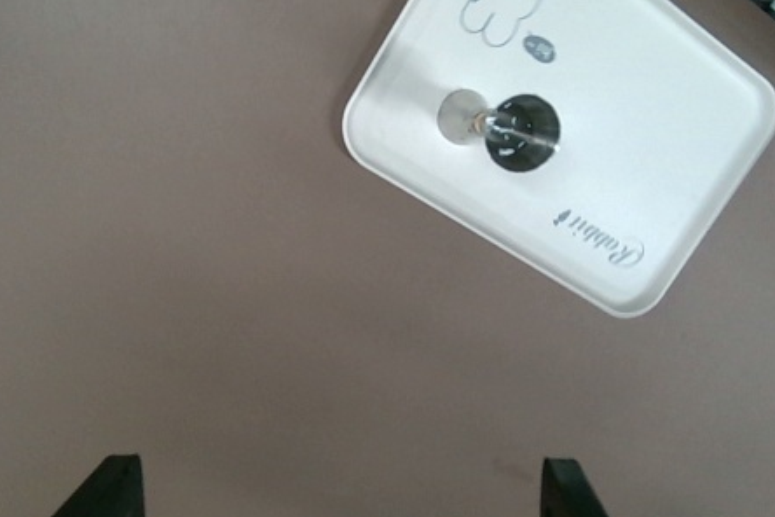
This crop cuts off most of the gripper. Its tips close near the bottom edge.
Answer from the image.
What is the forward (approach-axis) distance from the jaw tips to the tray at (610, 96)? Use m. 0.370 m more.
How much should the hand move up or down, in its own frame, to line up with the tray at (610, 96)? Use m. You'd move 0.143 m up.
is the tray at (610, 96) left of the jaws nope
